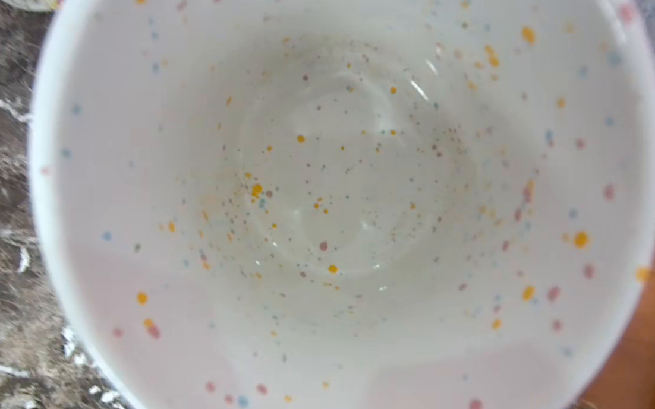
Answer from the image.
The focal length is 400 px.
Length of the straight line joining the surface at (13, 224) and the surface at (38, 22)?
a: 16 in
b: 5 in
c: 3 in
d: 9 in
b: 5 in
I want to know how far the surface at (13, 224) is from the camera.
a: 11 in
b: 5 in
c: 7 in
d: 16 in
a: 11 in
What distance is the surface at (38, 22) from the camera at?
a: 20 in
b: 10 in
b: 10 in
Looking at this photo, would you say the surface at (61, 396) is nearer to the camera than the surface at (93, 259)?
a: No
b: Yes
a: No
